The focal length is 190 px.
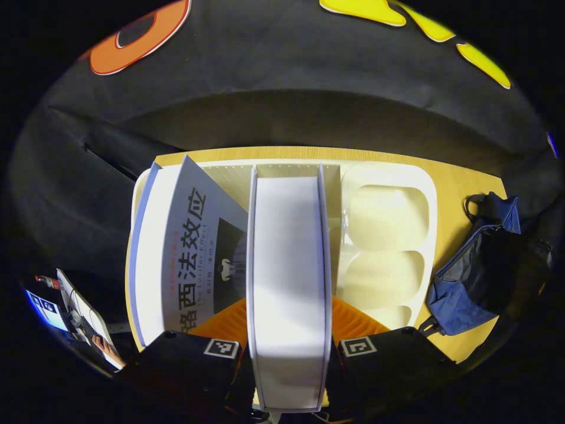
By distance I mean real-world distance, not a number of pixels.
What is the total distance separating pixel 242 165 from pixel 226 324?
5.78 inches

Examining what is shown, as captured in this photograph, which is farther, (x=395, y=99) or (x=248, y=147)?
(x=248, y=147)

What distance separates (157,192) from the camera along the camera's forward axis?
10.2 centimetres

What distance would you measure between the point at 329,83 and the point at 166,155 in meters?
0.440

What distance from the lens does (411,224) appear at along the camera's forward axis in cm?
14.2

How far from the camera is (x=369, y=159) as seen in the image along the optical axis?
347mm

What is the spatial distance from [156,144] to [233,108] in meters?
0.275

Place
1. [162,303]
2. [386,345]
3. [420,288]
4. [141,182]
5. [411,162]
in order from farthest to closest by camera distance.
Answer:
[411,162] → [141,182] → [420,288] → [162,303] → [386,345]

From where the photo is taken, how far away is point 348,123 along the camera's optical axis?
0.280m

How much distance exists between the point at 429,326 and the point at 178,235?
46.8cm

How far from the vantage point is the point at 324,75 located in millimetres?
187

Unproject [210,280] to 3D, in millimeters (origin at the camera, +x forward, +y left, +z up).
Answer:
(131, 57, -60)

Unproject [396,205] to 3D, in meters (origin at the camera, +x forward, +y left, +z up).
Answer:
(0.151, -0.104, 0.007)

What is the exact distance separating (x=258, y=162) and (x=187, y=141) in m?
0.313

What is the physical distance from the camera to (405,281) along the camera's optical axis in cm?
13.6

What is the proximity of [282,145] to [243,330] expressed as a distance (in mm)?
379

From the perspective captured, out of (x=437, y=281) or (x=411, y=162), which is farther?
(x=411, y=162)

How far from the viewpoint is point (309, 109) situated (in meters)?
0.260

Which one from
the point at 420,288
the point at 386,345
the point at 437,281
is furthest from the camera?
the point at 437,281

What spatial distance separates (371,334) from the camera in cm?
6.9

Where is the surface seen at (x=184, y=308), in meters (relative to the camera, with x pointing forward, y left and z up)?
(0.093, 0.063, -0.068)

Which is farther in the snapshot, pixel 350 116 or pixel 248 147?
pixel 248 147

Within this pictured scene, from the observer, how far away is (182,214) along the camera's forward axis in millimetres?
106
